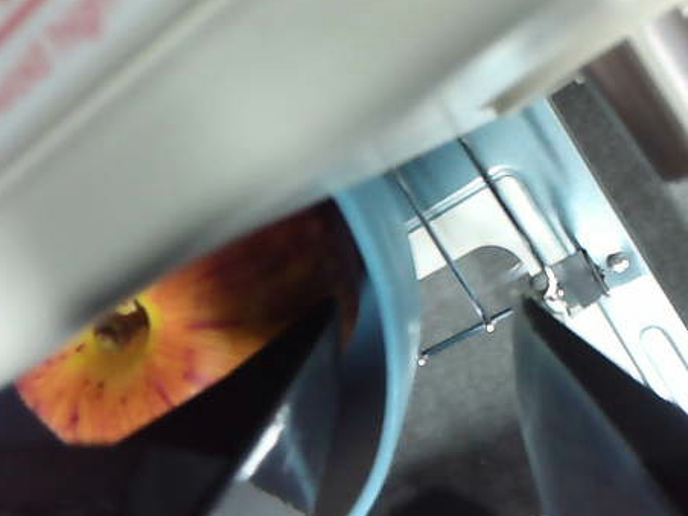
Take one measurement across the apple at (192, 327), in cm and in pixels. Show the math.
Real span ≈ 6.9 cm
Opposite edges: (42, 422), (336, 238)
Span in pixels = √((336 - 42)² + (422 - 238)²) = 347 px
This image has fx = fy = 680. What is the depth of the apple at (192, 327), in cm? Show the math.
Distance from the camera = focal length × real span / span in pixels = 680 × 6.9 / 347 = 13.5 cm
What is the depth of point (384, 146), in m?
0.065
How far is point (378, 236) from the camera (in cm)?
12.7
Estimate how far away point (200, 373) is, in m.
0.125
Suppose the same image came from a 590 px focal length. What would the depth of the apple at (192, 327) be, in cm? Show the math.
Distance from the camera = focal length × real span / span in pixels = 590 × 6.9 / 347 = 11.7 cm
